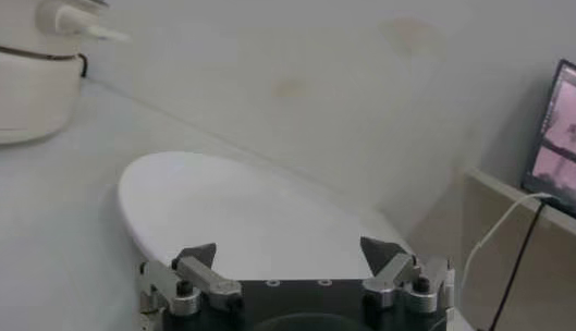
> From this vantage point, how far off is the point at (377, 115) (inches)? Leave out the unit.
27.5
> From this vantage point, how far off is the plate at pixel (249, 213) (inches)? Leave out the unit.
16.3
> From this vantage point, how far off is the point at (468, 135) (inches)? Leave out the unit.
28.6
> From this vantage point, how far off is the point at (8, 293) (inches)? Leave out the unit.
7.4
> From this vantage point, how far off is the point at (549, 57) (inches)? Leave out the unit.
27.3
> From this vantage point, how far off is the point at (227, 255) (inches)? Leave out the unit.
12.3
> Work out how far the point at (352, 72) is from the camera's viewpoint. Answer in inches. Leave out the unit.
26.4
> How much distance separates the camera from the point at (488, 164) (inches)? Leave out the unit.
29.5
